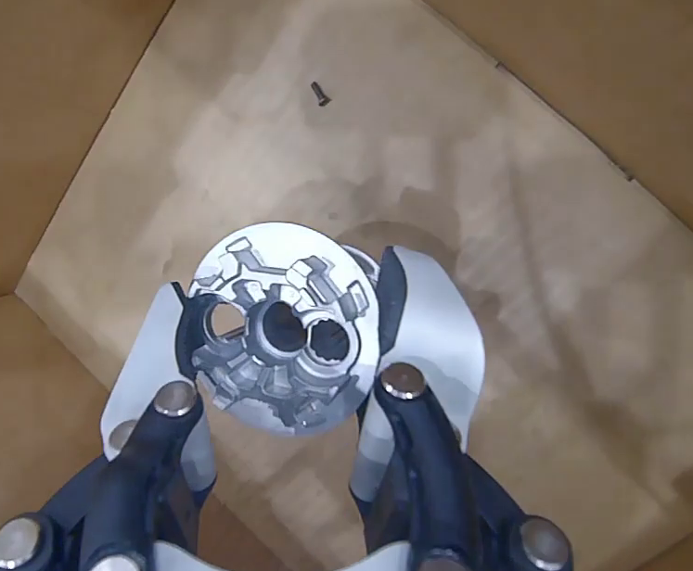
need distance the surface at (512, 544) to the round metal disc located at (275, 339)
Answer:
0.065 m or so.
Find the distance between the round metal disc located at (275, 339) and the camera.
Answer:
0.112 m or so.
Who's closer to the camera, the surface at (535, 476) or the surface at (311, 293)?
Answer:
I'd say the surface at (311, 293).
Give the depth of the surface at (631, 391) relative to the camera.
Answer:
Approximately 0.163 m.
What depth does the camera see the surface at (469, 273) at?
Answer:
That's 0.166 m.
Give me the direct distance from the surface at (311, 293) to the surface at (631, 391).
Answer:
It comes to 0.125 m.
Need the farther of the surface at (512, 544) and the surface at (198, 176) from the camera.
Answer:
The surface at (198, 176) is the farther one.
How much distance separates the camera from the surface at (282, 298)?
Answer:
That's 0.110 m.
